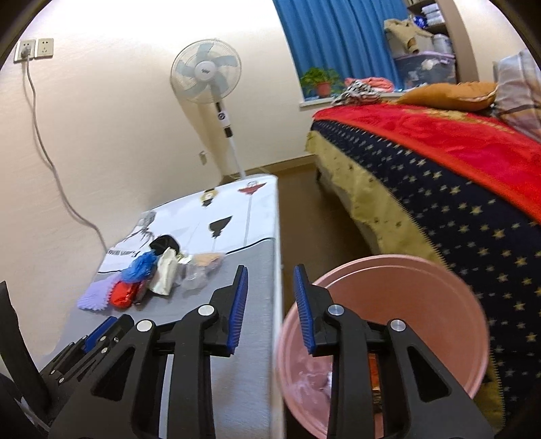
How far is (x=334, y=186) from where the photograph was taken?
0.813 m

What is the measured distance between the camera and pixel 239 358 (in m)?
0.184

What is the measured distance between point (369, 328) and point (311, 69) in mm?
1991

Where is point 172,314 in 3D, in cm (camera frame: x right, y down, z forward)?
(-14.4, 13.7, 26.1)

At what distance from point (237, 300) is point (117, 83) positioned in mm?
922

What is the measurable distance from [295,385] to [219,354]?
6.51 inches

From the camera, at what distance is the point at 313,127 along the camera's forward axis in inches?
40.18

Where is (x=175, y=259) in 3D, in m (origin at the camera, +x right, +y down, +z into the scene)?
(-0.153, 0.060, 0.308)

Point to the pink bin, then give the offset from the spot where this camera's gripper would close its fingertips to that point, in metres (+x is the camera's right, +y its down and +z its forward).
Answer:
[423, 304], offset (0.224, 0.085, 0.098)

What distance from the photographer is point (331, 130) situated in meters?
0.690

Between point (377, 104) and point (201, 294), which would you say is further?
point (377, 104)

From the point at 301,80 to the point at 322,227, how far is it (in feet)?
4.356

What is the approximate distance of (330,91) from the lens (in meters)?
1.524

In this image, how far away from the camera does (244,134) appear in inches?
58.37

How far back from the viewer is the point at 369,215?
1.552 ft

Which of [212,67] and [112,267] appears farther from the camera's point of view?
[212,67]

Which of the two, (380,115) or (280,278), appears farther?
(380,115)

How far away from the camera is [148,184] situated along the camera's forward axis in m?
0.719
